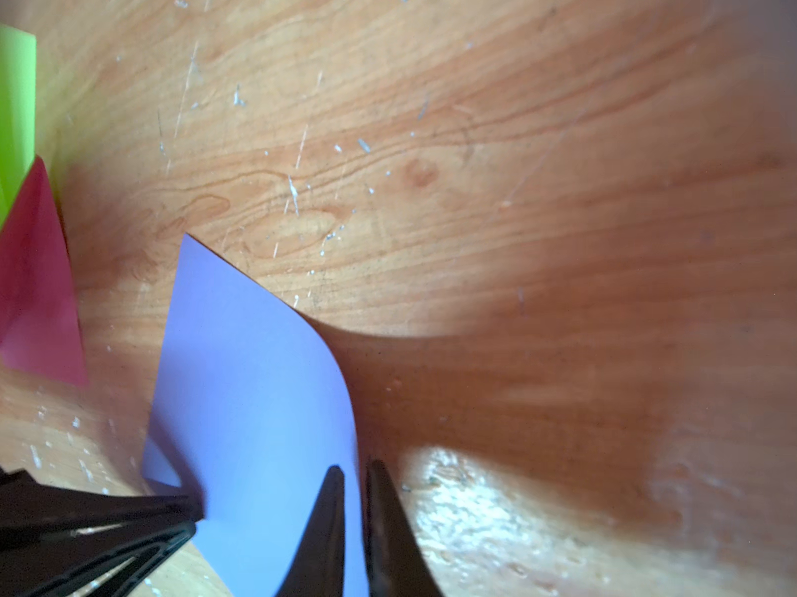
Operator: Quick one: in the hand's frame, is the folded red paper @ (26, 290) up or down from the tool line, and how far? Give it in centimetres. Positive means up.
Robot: -2.3
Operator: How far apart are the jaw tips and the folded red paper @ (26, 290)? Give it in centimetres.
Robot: 29.8
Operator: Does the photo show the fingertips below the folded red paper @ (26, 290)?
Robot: yes
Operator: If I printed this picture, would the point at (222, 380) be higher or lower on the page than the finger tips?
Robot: higher
